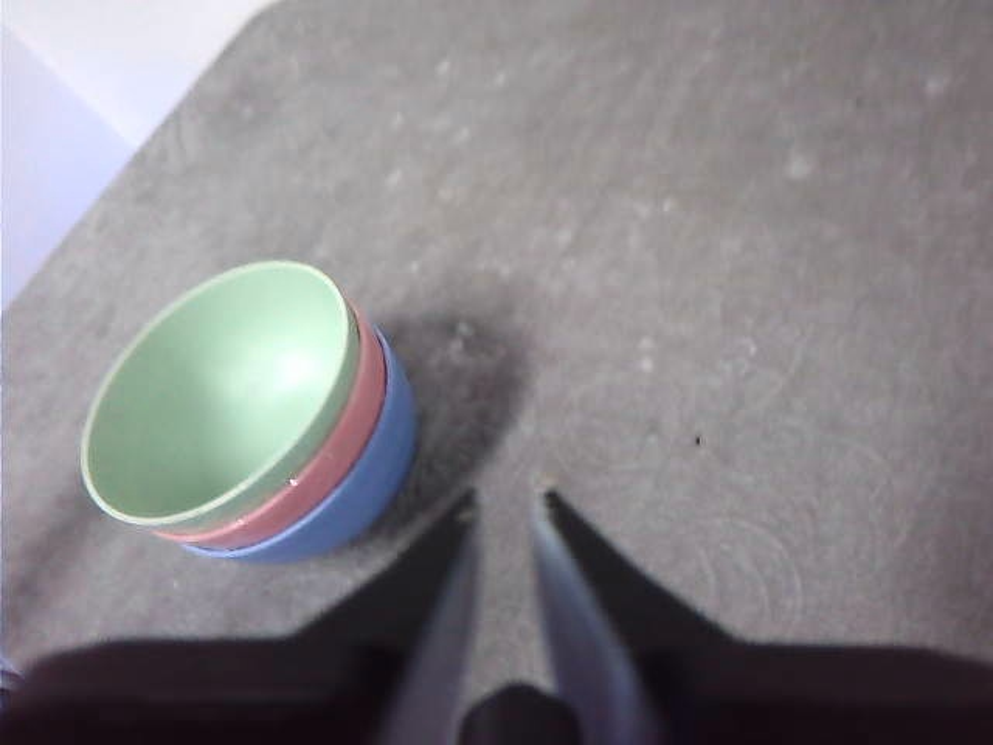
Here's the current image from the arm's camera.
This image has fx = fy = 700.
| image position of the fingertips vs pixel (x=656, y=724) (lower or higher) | Higher |
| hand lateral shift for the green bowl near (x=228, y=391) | Left by 6.4 in |
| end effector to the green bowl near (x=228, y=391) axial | 10.4 in |
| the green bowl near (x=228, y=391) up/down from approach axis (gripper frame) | Down by 3.5 in |
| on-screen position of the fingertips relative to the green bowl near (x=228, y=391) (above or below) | Below |
